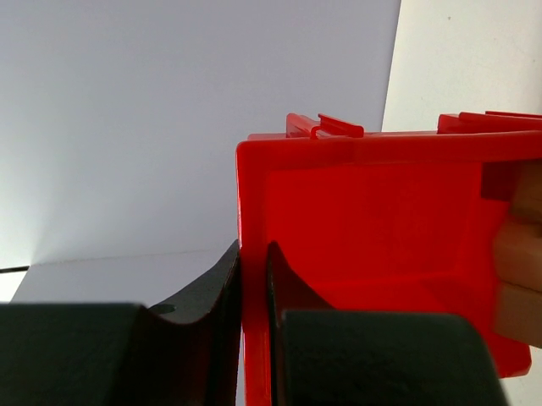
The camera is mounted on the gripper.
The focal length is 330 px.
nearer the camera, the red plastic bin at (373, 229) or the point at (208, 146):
The red plastic bin at (373, 229)
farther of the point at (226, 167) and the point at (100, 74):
The point at (226, 167)
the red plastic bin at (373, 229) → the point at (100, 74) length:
47 cm
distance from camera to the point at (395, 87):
48 cm
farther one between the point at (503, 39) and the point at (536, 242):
The point at (503, 39)
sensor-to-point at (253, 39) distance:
45 cm
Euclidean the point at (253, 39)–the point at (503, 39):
31 cm
